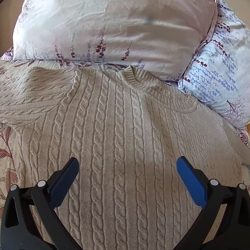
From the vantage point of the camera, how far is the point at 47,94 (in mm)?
160

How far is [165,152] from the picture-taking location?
165 mm

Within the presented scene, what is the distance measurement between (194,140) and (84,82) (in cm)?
23.7

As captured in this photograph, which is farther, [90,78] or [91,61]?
[91,61]

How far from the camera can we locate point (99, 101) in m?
0.187

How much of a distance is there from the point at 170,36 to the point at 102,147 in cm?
26.2

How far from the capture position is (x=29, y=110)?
13.4cm

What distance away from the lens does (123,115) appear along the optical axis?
0.184 meters

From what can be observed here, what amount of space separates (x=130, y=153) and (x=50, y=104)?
0.138 metres

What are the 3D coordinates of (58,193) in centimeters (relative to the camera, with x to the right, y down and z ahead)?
(-4.8, 4.9, 6.4)

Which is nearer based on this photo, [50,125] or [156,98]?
[50,125]

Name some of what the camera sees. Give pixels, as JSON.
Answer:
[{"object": "beige cable-knit sweater", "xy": [121, 130]}]

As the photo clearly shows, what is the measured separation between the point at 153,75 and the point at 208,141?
0.672 ft

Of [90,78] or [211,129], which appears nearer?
[90,78]

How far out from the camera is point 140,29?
0.577 ft

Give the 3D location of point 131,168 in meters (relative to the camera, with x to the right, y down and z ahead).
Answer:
(0.008, 0.056, 0.142)

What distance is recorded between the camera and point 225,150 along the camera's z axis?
216 mm

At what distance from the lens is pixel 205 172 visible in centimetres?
16.7
